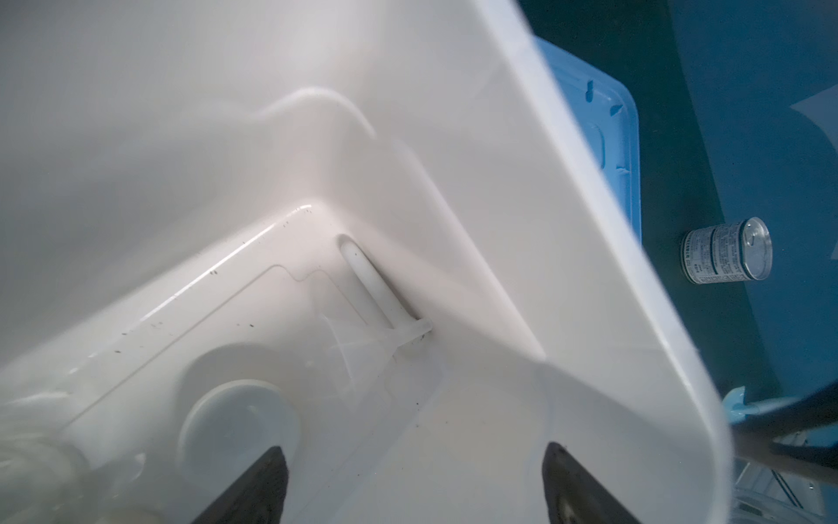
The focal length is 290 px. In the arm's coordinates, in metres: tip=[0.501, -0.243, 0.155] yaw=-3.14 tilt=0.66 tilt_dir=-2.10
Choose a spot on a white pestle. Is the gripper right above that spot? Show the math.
White pestle: at (379, 289)
Spot straight below the gripper: (341, 379)
Gap right in the image ≈ 0.025 m
Gap up in the image ≈ 0.062 m
Image right, in the arm's axes = (cos(yaw), sin(yaw)) = (cos(-3.14), sin(-3.14)) = (-1.000, -0.002)
Image up, in the arm's axes = (-sin(yaw), cos(yaw)) = (0.002, -1.000)
Move = gap right * image right + gap up * image up = 0.025 * (-1.000, -0.002) + 0.062 * (0.002, -1.000) = (-0.025, -0.062) m
Goal = tip + move = (0.501, -0.243) + (-0.025, -0.062) = (0.476, -0.305) m
Length of the move = sqrt((-0.025)^2 + (-0.062)^2) = 0.067 m
Lined up (within 0.02 m)? 0.067 >= 0.02, so no
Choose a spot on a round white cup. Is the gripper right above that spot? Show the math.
Round white cup: at (240, 422)
Spot straight below the gripper: (341, 379)
Gap right in the image ≈ -0.066 m
Gap up in the image ≈ -0.021 m
Image right, in the arm's axes = (cos(yaw), sin(yaw)) = (cos(-3.14), sin(-3.14)) = (-1.000, -0.002)
Image up, in the arm's axes = (-sin(yaw), cos(yaw)) = (0.002, -1.000)
Move = gap right * image right + gap up * image up = -0.066 * (-1.000, -0.002) + (-0.021) * (0.002, -1.000) = (0.066, 0.021) m
Goal = tip + move = (0.501, -0.243) + (0.066, 0.021) = (0.567, -0.222) m
Length of the move = sqrt(0.066^2 + 0.021^2) = 0.069 m
Lined up (within 0.02 m)? 0.069 >= 0.02, so no
